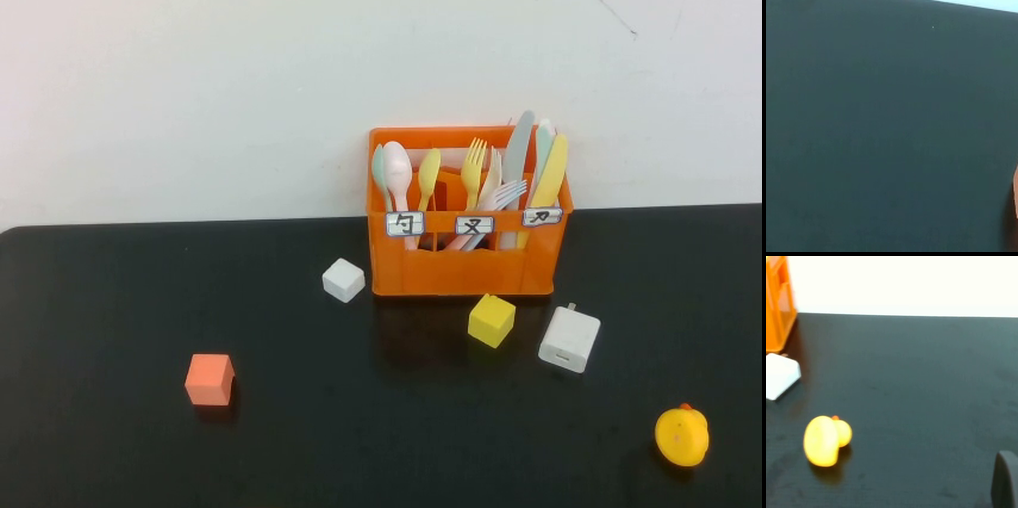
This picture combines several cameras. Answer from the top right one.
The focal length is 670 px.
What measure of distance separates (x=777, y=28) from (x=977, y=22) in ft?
0.569

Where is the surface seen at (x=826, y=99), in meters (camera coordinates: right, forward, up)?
(-0.045, 0.473, 0.018)

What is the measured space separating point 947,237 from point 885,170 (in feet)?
0.212

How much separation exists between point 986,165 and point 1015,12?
0.229 meters

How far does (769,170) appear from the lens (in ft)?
1.337

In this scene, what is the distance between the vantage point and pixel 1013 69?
0.540 m

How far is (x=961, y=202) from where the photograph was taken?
1.330ft

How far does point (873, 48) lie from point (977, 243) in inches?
8.35

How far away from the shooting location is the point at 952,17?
0.596m

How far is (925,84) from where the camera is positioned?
19.83 inches

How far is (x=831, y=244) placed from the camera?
14.40 inches

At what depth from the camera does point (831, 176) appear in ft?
1.345

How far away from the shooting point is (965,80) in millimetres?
516

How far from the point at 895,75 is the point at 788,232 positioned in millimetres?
179

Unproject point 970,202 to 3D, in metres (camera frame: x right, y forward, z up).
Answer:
(0.048, 0.406, -0.047)

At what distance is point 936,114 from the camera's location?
475 mm

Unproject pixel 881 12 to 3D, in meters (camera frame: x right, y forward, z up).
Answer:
(-0.008, 0.584, 0.097)

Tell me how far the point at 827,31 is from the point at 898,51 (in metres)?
0.059
